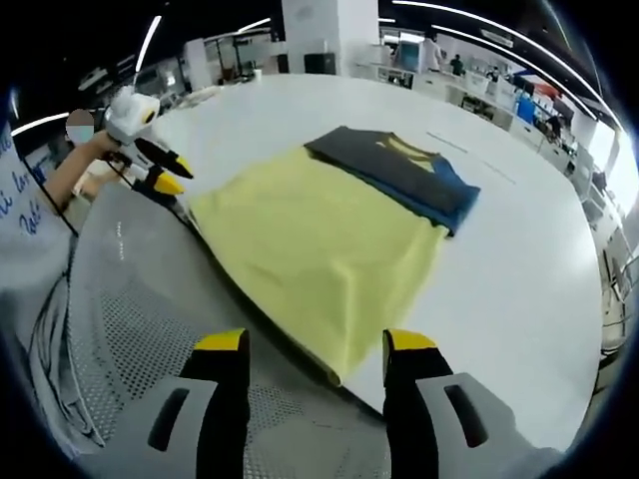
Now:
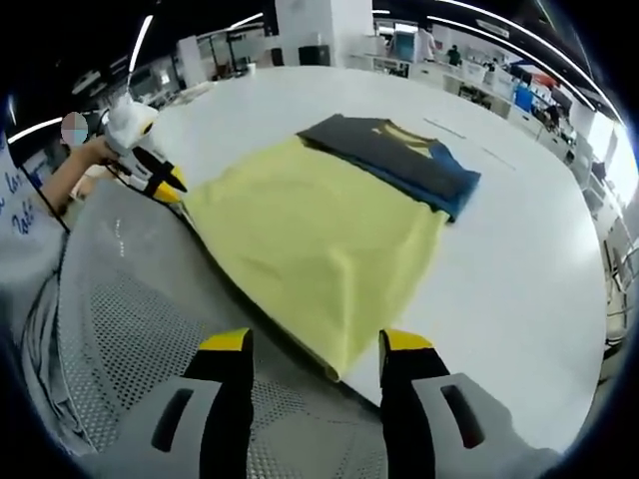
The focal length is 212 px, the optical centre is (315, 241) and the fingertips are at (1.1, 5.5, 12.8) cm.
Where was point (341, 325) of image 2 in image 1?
[343, 332]
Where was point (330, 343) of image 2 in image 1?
[333, 349]
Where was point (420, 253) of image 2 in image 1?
[419, 266]
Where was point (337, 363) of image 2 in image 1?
[339, 369]
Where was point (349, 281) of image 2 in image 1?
[351, 291]
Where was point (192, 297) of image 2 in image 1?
[197, 301]
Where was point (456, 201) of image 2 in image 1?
[455, 216]
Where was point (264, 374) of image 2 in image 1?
[266, 379]
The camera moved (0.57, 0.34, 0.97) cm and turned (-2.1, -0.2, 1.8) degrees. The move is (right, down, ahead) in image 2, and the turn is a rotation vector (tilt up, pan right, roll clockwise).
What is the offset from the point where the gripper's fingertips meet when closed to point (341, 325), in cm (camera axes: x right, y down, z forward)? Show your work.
Same point in image 1: (343, 332)
Lens distortion: small
Without the rotation = (343, 332) rotated by (2.1, 0.2, -1.8) degrees = (346, 322)
Disparity in x = 346 - 341 = 5 px, too small to triangulate
Depth ≈ 17.5 cm
Right of the camera ≈ 2.3 cm
Down from the camera ≈ 7.5 cm
Offset = (right, down, depth) - fingertips = (2.3, 7.5, 17.5) - (1.1, 5.5, 12.8) = (1.2, 2.0, 4.7) cm
Would the fingertips close on that exact spot? no
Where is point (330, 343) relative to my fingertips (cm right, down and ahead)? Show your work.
Same point in image 1: (333, 349)
Lens distortion: small
Without the rotation = (333, 349) rotated by (2.1, 0.2, -1.8) degrees = (337, 339)
Disparity in x = 337 - 330 = 7 px, too small to triangulate
Depth ≈ 16.6 cm
Right of the camera ≈ 1.3 cm
Down from the camera ≈ 8.8 cm
Offset = (right, down, depth) - fingertips = (1.3, 8.8, 16.6) - (1.1, 5.5, 12.8) = (0.2, 3.3, 3.8) cm
Would the fingertips close on that exact spot? no
